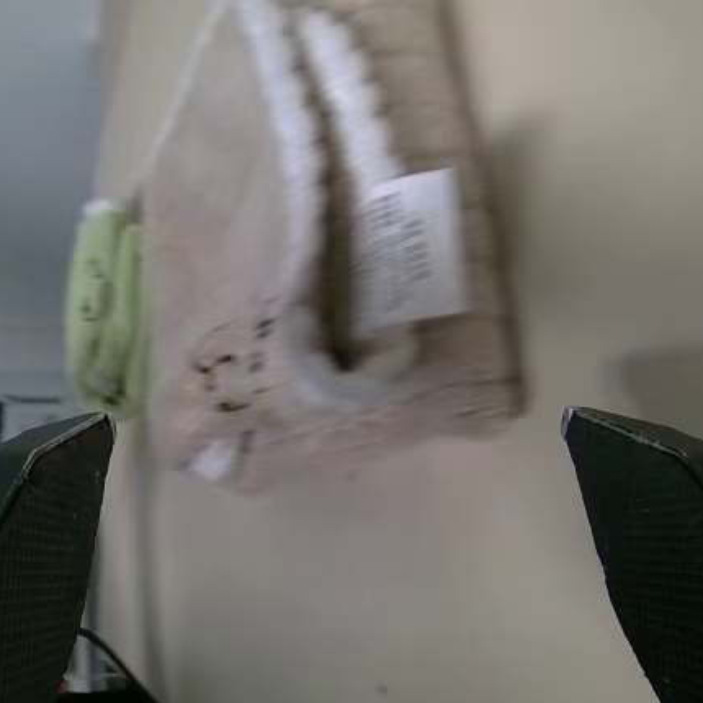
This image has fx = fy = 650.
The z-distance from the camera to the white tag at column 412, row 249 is 11.7 cm.
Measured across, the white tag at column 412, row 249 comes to 2.1 cm.
